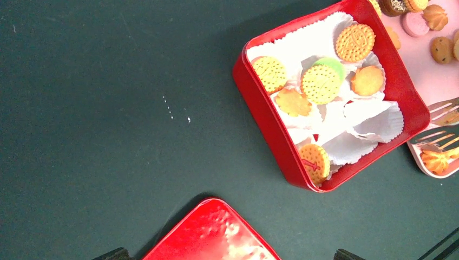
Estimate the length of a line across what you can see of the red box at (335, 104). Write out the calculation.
Actual size ≈ 18.7 cm
Edge pixels: (292, 20), (367, 165)
Size in the image = √((367 − 292)² + (165 − 20)²) = 163 px
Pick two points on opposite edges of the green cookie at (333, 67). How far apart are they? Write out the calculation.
Actual size ≈ 3.9 cm
Edge pixels: (318, 59), (346, 74)
Size in the image = √((346 − 318)² + (74 − 59)²) = 32 px
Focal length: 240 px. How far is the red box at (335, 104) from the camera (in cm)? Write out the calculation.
Distance = focal length × actual size ÷ size in the image = 240 × 18.7 ÷ 163 = 27.5 cm
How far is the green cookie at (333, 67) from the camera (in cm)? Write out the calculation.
Distance = focal length × actual size ÷ size in the image = 240 × 3.9 ÷ 32 = 29.2 cm
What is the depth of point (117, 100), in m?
0.27
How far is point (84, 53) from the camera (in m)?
0.27
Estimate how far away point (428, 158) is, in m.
0.33
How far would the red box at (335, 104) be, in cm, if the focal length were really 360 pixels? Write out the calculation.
Distance = focal length × actual size ÷ size in the image = 360 × 18.7 ÷ 163 = 41.3 cm
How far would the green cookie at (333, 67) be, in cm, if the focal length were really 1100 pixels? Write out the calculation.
Distance = focal length × actual size ÷ size in the image = 1100 × 3.9 ÷ 32 = 134.1 cm
